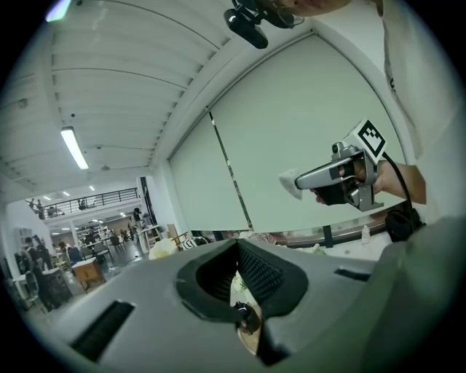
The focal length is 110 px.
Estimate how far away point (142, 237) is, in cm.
259.4
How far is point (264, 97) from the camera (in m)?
0.978
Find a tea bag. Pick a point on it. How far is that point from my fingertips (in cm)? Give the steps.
Where the fingertips would meet: at (241, 235), depth ≈ 11.0 cm
Tea bag: at (290, 182), depth ≈ 19.9 cm
Forward = object depth - fingertip depth = 19.9 - 11.0 = 8.9 cm
Right of the fingertips ≈ 10.2 cm
Down from the fingertips ≈ -5.8 cm
Total distance = √(forward² + right² + down²) = √(8.9² + 10.2² + (-5.8)²) = 14.7 cm
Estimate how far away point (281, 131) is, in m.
0.960
